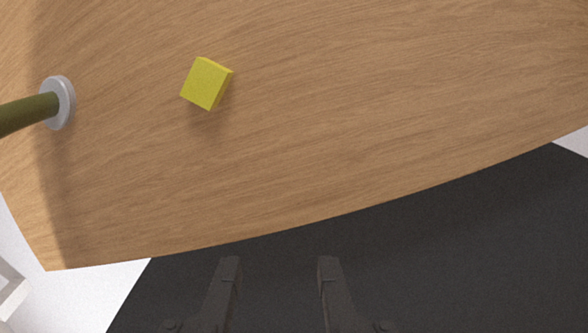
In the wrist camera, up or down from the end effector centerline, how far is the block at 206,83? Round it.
7 cm up
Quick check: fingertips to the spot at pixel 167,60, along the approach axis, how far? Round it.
Approx. 25 cm
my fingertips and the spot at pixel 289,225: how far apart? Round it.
Approx. 28 cm
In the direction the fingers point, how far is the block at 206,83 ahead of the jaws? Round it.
Approx. 22 cm
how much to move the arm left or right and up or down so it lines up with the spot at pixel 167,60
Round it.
16 cm left, then 11 cm up
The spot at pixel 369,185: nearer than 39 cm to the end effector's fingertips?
Yes
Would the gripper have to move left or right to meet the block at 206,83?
Left
